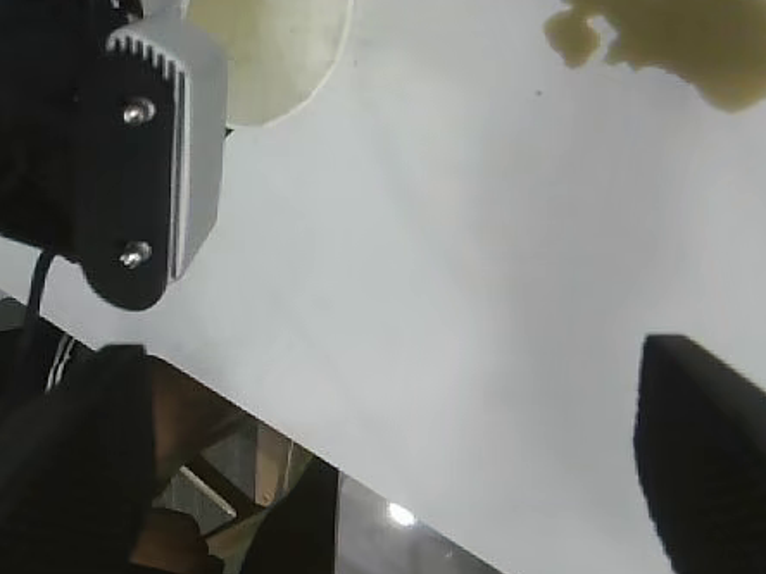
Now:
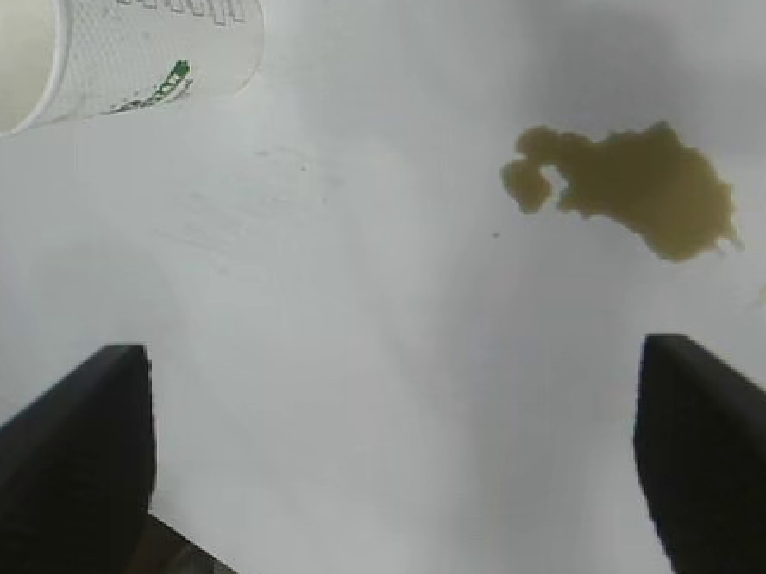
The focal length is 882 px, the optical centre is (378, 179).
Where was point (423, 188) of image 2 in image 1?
[462, 46]
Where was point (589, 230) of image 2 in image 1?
[638, 81]
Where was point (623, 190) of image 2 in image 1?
[677, 38]
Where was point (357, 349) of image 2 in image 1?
[396, 214]
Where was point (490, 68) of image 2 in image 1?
out of view
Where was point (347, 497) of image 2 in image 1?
[388, 359]
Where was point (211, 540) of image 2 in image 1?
[255, 402]
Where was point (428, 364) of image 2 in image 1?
[468, 228]
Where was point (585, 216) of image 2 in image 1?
[635, 68]
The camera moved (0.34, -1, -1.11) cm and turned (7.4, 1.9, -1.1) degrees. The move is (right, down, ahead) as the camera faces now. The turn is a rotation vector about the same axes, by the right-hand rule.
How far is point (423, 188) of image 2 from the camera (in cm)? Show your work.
Same point in image 1: (462, 46)
Lens distortion: small
Corrected for the turn = (462, 46) rotated by (-7.4, -1.9, 1.1) degrees = (433, 162)
Shift in y = 162 - 188 = -26 px
Pixels from centre = 162 - 179 = -17 px
Depth = (focal length · move down - pixels from centre · move ahead) / shift = (882 · (-1) - (-17) · (-1.11)) / (-26) = (-882 - 18.87) / (-26) = -900.87 / (-26) = 34.6 cm
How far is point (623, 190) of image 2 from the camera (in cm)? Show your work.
Same point in image 1: (677, 38)
Lens distortion: small
Corrected for the turn = (677, 38) rotated by (-7.4, -1.9, 1.1) degrees = (643, 159)
Shift in y = 159 - 190 = -31 px
Pixels from centre = 159 - 179 = -20 px
Depth = (focal length · move down - pixels from centre · move ahead) / shift = (882 · (-1) - (-20) · (-1.11)) / (-31) = (-882 - 22.2) / (-31) = -904.2 / (-31) = 29.2 cm
